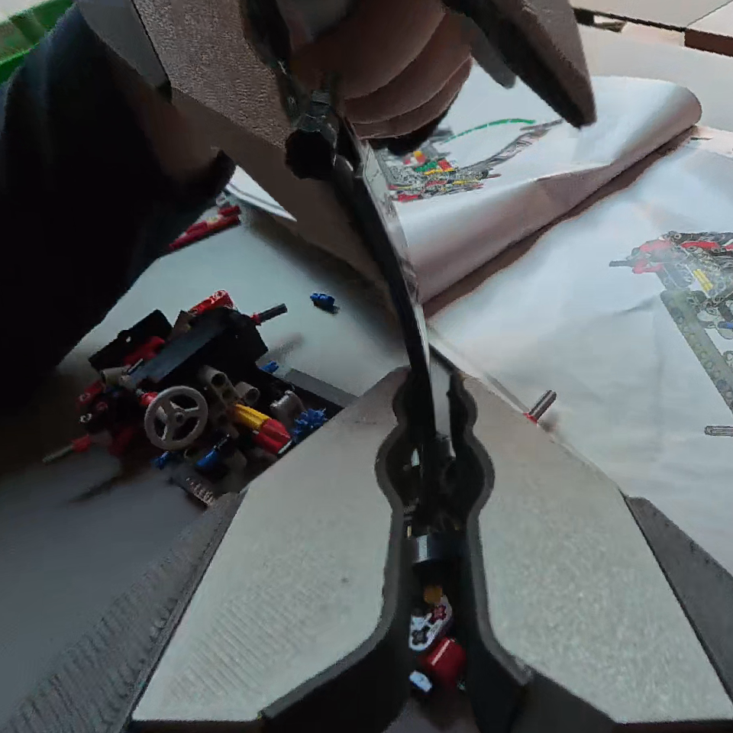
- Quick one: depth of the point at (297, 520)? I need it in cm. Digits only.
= 9.0
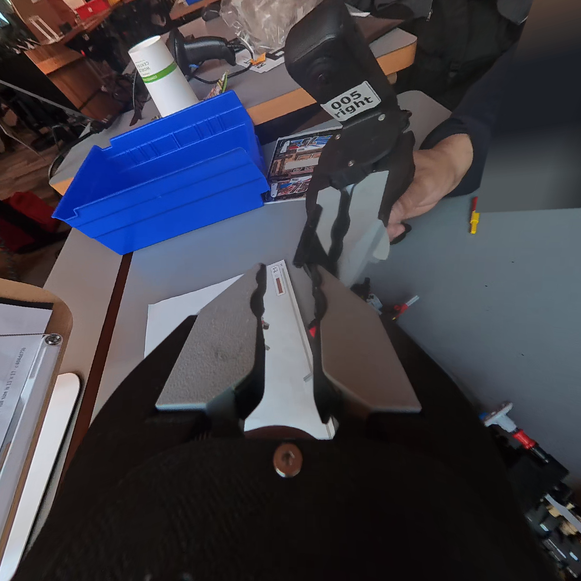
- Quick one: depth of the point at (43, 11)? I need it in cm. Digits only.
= 229.5
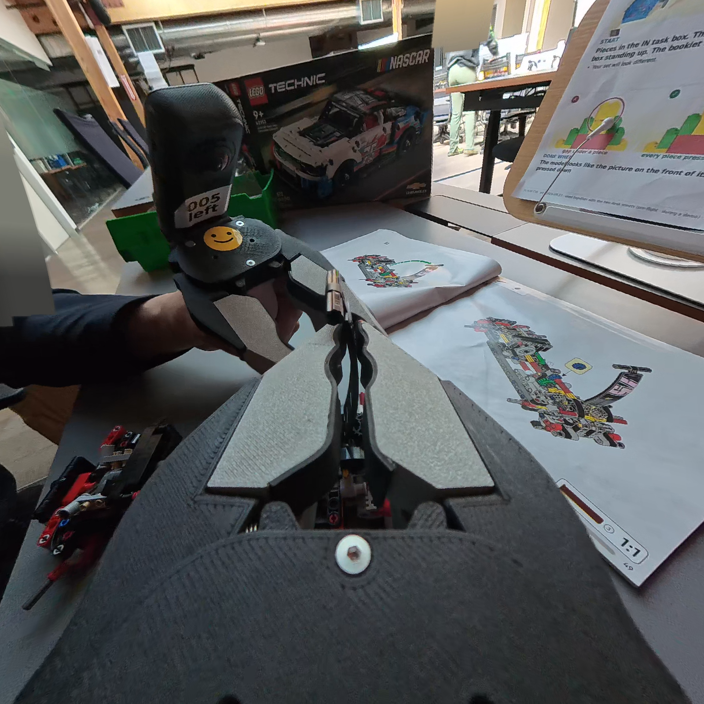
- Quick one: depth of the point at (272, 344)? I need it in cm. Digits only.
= 17.8
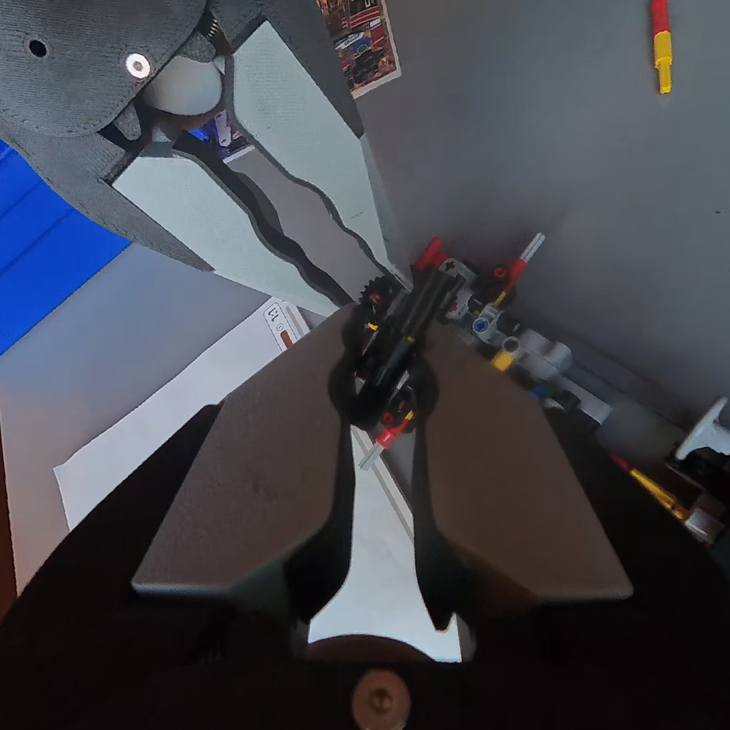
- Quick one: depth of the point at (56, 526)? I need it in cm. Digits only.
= 32.7
